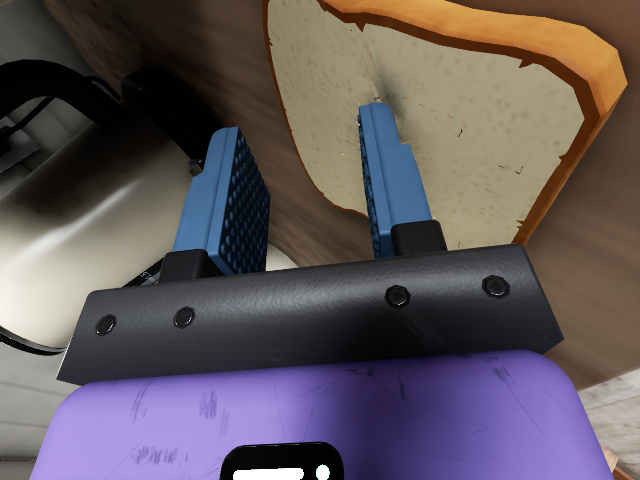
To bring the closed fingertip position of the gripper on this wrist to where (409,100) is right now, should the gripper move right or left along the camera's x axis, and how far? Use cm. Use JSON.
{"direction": "right", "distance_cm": 3.1}

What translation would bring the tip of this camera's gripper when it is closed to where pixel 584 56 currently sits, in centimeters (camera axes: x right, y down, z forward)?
(5.7, -0.5, -6.1)

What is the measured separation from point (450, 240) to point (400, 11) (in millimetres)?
83

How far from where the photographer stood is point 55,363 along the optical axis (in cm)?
64.7

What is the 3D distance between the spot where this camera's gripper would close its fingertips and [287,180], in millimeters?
121

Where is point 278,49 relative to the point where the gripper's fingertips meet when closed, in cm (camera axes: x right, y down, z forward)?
(-1.1, -4.0, -0.2)

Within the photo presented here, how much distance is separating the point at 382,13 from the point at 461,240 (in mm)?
82

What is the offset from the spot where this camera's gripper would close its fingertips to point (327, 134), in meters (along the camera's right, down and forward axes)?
(0.008, -0.013, 0.015)

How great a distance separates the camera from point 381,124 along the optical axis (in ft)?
0.331

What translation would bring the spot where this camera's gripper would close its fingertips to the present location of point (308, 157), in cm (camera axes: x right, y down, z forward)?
(-0.1, -1.0, 4.2)

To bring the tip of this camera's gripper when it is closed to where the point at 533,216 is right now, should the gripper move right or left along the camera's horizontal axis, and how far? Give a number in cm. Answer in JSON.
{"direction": "right", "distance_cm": 6.7}

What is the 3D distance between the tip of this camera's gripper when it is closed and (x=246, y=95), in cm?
9.7

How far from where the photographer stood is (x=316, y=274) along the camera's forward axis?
0.069 metres

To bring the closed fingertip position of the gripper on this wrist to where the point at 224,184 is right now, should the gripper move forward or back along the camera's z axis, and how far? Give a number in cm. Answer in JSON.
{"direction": "back", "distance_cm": 2.8}

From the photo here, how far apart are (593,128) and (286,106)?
113mm

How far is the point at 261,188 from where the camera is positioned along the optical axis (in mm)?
130

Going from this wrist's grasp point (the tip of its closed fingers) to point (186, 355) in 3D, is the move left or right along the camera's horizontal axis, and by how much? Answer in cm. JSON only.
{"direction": "left", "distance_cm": 2.1}

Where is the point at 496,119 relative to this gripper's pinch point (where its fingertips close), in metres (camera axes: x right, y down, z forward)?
(0.049, 0.001, -0.043)

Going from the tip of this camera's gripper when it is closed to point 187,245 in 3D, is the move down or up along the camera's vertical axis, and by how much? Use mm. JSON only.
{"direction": "down", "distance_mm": 33}

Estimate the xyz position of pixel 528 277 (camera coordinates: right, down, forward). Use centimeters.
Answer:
(3.8, 0.7, 6.1)
